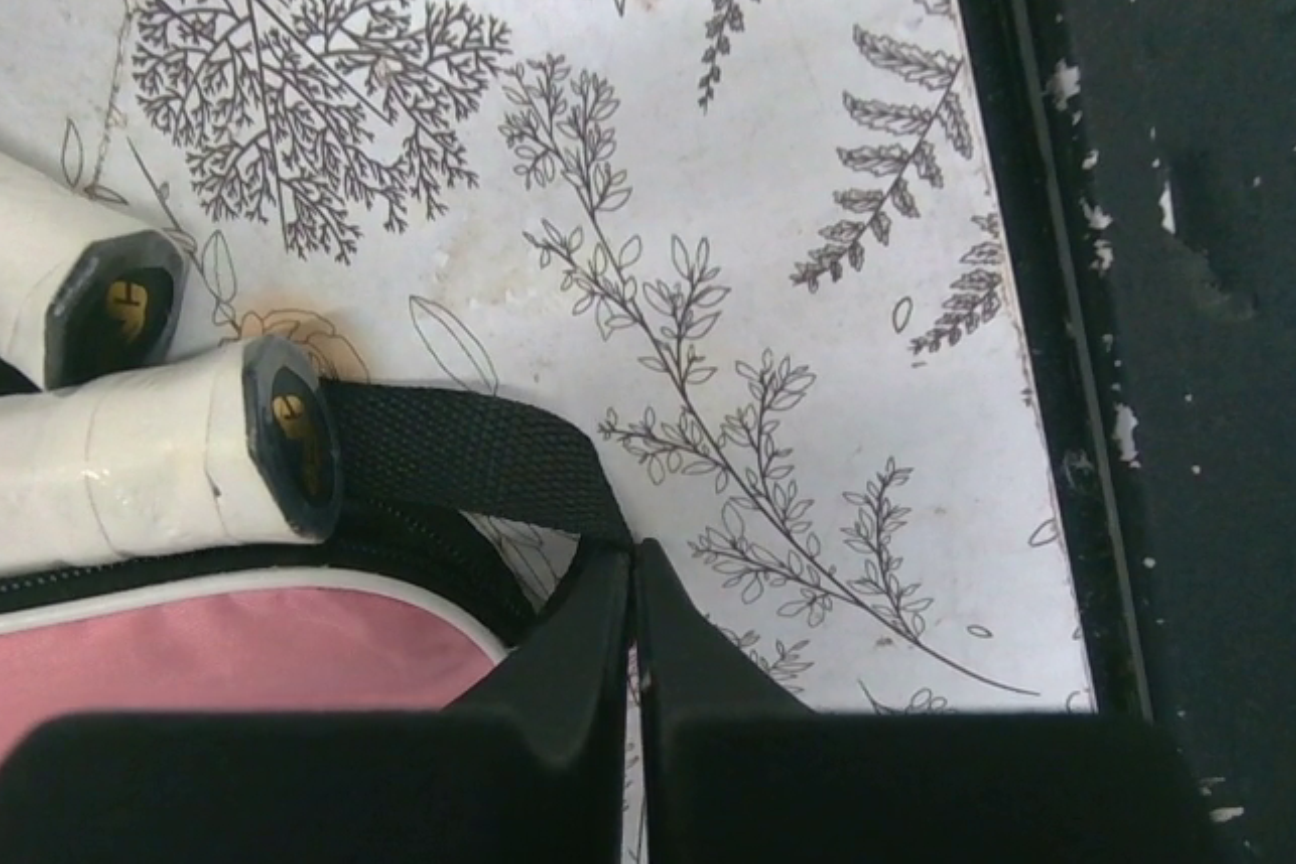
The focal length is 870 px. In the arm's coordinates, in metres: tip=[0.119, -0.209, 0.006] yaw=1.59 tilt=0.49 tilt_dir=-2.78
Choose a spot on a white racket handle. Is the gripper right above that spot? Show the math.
White racket handle: pixel (19, 260)
Going straight down, the gripper lands at: (639, 543)
Gap right in the image ≈ -0.085 m
Gap up in the image ≈ 0.052 m
Image right, in the arm's axes = (cos(yaw), sin(yaw)) = (cos(1.59), sin(1.59)) = (-0.019, 1.000)
Image up, in the arm's axes = (-sin(yaw), cos(yaw)) = (-1.000, -0.019)
Move = gap right * image right + gap up * image up = -0.085 * (-0.019, 1.000) + 0.052 * (-1.000, -0.019) = (-0.050, -0.086) m
Target = tip + move = (0.119, -0.209) + (-0.050, -0.086) = (0.069, -0.295) m
Length of the move = sqrt((-0.050)^2 + (-0.086)^2) = 0.099 m
Lined up (within 0.02 m)? 0.099 >= 0.02, so no
